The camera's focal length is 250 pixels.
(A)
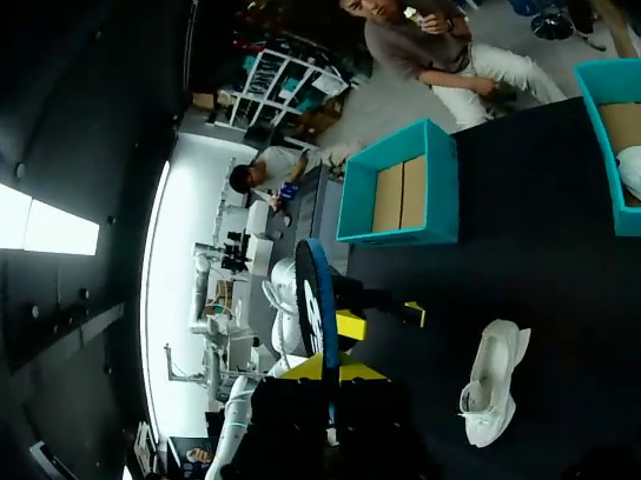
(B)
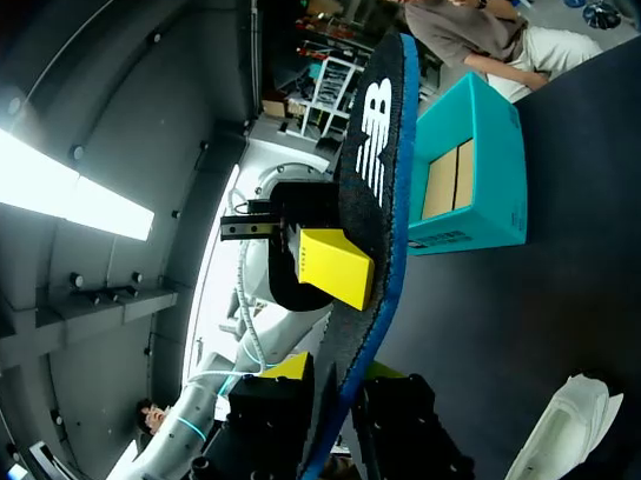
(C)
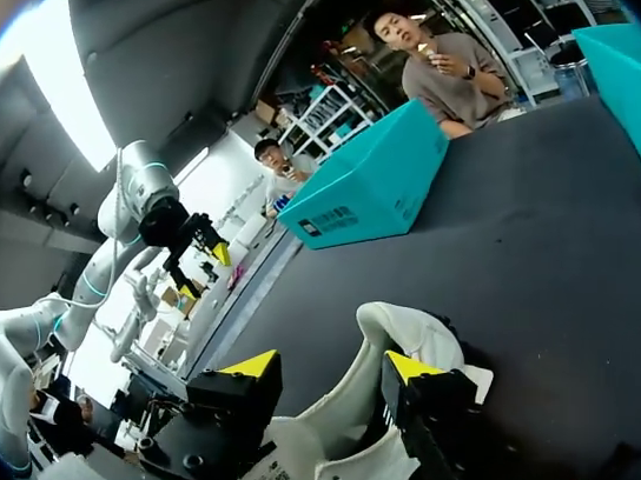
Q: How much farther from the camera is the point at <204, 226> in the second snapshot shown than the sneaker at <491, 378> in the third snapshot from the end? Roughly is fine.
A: 417 cm
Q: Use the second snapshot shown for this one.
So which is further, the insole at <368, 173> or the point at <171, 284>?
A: the point at <171, 284>
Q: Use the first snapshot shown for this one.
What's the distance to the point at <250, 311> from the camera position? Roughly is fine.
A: 250 cm
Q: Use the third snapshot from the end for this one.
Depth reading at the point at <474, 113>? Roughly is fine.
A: 87 cm
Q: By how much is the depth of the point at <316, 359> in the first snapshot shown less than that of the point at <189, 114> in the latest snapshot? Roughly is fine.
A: 392 cm
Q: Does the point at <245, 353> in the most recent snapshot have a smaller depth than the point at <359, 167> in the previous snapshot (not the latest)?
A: nope
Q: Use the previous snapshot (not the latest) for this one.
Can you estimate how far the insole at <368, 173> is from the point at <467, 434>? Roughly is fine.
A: 43 cm
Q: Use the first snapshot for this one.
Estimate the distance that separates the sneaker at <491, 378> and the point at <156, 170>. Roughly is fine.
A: 527 cm
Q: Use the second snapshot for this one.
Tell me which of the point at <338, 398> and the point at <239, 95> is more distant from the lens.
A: the point at <239, 95>
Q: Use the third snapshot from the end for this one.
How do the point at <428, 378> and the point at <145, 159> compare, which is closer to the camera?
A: the point at <428, 378>
